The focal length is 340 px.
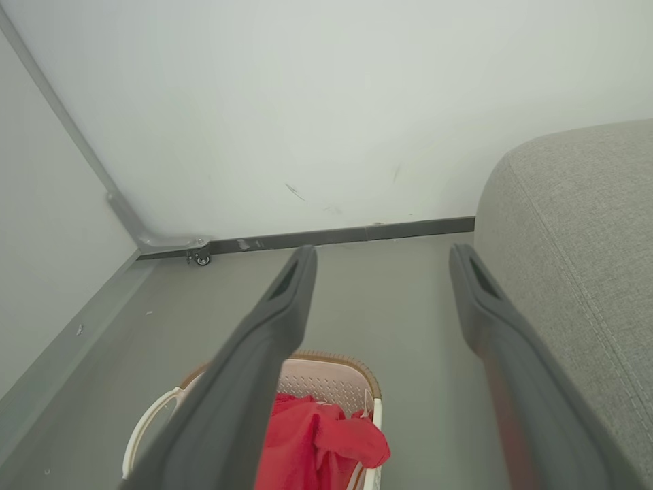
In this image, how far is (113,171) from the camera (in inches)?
37.94

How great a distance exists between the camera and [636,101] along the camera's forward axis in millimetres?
599

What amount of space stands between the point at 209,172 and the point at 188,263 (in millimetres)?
307

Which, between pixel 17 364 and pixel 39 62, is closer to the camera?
pixel 17 364

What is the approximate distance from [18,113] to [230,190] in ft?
1.527

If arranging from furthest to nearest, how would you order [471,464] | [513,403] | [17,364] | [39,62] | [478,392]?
[39,62]
[17,364]
[478,392]
[471,464]
[513,403]

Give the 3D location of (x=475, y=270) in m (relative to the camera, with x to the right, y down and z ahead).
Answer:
(0.044, 0.007, 0.094)

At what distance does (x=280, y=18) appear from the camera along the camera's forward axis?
0.671 meters

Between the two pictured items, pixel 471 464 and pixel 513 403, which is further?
pixel 471 464

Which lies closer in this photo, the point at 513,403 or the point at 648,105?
the point at 513,403

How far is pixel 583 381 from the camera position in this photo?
209 millimetres

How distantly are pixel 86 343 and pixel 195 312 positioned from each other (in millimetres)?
265

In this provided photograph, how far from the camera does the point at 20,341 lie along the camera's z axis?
0.711 meters

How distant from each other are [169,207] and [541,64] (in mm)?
965

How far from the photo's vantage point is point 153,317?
2.964 feet

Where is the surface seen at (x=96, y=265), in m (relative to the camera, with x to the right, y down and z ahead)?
(-0.580, 0.052, 0.903)

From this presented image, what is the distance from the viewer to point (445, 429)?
50.5 centimetres

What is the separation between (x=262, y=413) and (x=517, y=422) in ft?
0.177

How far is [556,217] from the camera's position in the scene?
12.12 inches

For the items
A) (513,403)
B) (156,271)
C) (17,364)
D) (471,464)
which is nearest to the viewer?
(513,403)

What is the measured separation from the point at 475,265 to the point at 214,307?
864 mm

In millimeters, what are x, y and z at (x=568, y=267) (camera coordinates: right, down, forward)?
(210, 18, 265)

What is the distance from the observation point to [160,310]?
0.919 m
